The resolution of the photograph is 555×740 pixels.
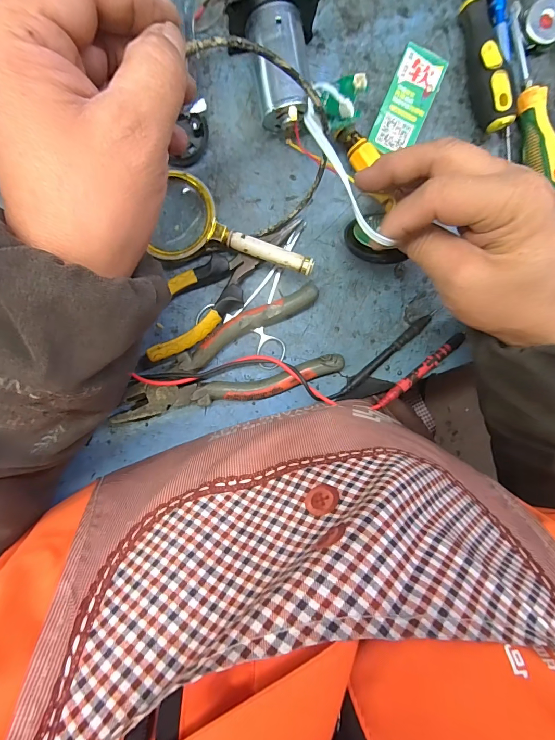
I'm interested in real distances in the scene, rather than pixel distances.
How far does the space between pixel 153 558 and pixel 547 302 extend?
249 mm

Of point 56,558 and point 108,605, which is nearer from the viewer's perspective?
point 108,605

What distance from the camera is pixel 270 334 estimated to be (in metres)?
0.31

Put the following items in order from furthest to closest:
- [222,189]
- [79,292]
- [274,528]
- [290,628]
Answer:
[222,189] → [274,528] → [79,292] → [290,628]

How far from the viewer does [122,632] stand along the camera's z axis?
0.15 metres

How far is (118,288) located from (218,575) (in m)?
0.13

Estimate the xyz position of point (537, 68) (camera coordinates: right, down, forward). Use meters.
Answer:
(0.227, -0.262, 0.318)

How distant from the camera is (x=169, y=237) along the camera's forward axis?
0.30 m

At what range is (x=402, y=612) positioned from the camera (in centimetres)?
12.4

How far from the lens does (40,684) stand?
136 mm

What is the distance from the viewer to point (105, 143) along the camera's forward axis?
14.3cm

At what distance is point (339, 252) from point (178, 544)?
254 millimetres

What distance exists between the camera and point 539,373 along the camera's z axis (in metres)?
0.23

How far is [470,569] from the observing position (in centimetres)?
14.5

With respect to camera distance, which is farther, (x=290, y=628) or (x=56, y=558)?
(x=56, y=558)

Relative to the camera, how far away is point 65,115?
13.7cm

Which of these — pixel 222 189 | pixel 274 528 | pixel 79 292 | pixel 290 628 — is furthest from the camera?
pixel 222 189

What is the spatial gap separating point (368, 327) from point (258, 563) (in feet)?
0.73

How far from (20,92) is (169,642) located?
0.695 feet

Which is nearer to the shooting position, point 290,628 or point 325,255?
point 290,628

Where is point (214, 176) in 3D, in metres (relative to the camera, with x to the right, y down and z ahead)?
(-0.052, -0.159, 0.300)

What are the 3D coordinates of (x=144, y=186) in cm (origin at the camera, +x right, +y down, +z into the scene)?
(-5.7, -7.9, 15.7)

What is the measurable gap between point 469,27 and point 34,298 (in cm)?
39.0
